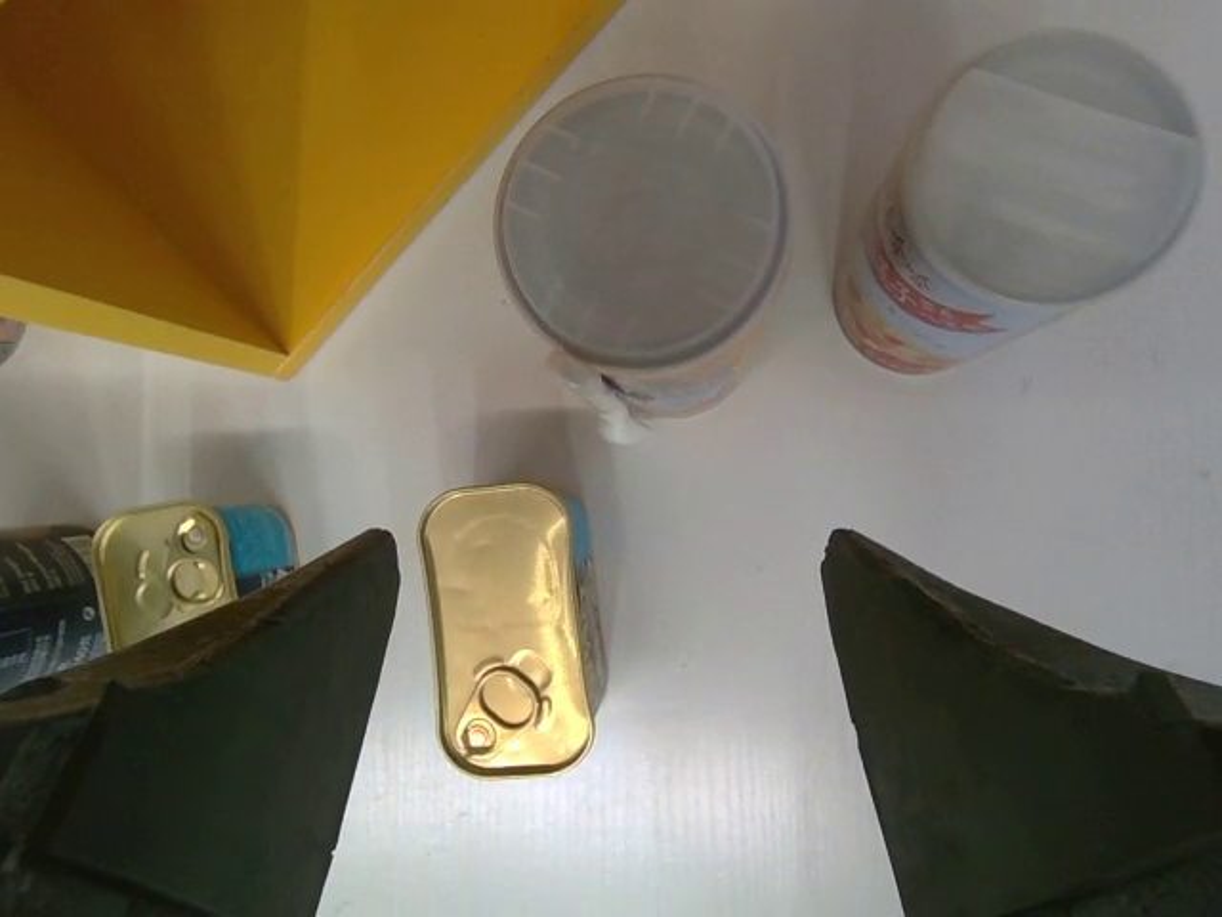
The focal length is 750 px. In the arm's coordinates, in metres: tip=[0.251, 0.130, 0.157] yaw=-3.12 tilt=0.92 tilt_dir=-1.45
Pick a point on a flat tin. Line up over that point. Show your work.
Flat tin: pixel (508, 627)
Spot straight below the gripper: (658, 507)
Gap right in the picture ≈ -0.049 m
Gap up in the picture ≈ -0.040 m
Picture right, in the arm's axes = (cos(yaw), sin(yaw)) = (cos(-3.12), sin(-3.12)) = (-1.000, -0.022)
Picture up, in the arm's axes = (-sin(yaw), cos(yaw)) = (0.022, -1.000)
Move = gap right × picture right + gap up × picture up = -0.049 × (-1.000, -0.022) + (-0.040) × (0.022, -1.000) = (0.048, 0.041) m
Goal = tip + move = (0.251, 0.130) + (0.048, 0.041) = (0.299, 0.171) m
Distance to move = √(0.048² + 0.041²) = 0.063 m
Lined up before the move (within 0.02 m)? 0.063 ≥ 0.02, so no
